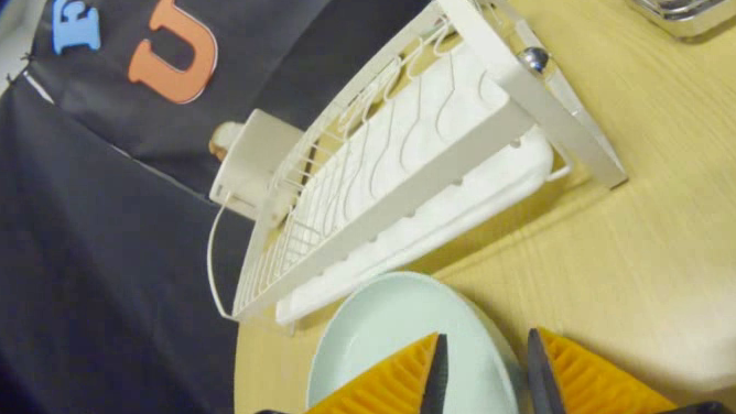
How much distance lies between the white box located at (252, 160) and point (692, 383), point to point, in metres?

0.655 m.

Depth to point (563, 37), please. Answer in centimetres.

22.9 cm.

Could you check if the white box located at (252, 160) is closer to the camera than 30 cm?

No.

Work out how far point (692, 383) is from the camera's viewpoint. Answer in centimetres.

7.1 cm.

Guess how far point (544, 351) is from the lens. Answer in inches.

4.2 in.

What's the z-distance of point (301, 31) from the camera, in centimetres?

72.8 cm.

